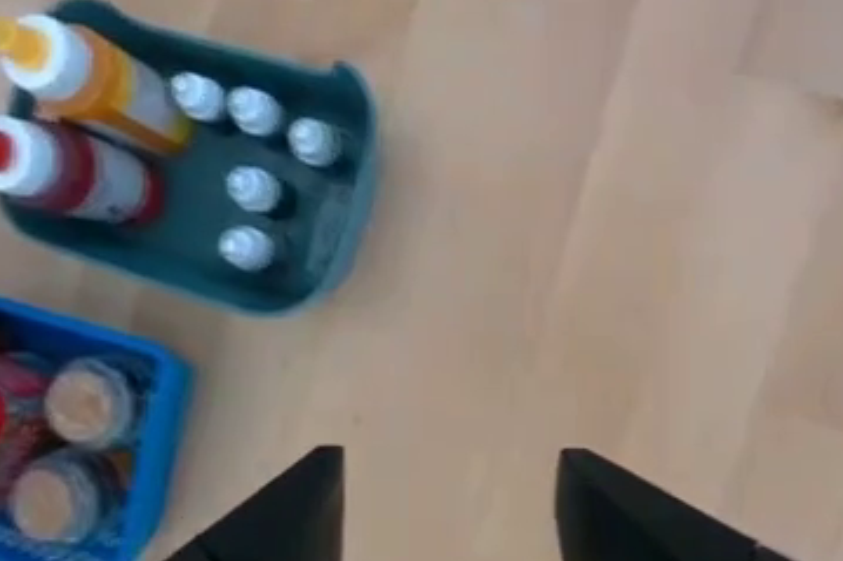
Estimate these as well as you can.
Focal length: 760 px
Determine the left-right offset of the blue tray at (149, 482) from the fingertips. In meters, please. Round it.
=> left: 0.11
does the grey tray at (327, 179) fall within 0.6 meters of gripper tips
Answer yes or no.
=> yes
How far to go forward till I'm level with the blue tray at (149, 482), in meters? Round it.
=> 0.19
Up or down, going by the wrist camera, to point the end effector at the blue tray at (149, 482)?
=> down
